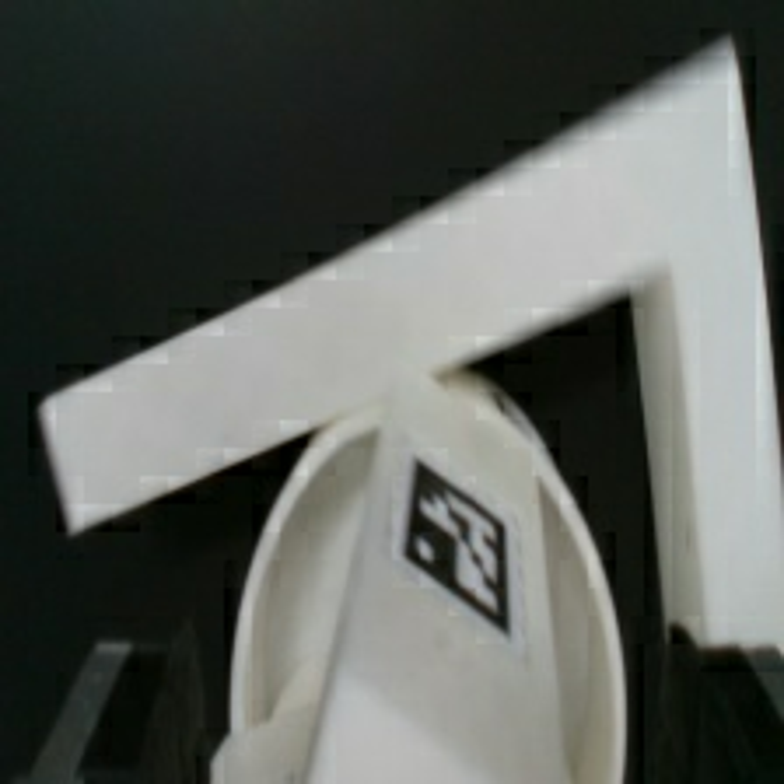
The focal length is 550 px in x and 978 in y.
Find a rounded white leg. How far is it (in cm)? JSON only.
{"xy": [414, 596], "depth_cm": 8.7}
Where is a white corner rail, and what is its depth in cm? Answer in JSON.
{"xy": [421, 299], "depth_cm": 13.2}
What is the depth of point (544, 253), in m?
0.130
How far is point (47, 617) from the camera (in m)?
0.179
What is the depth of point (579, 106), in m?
0.155
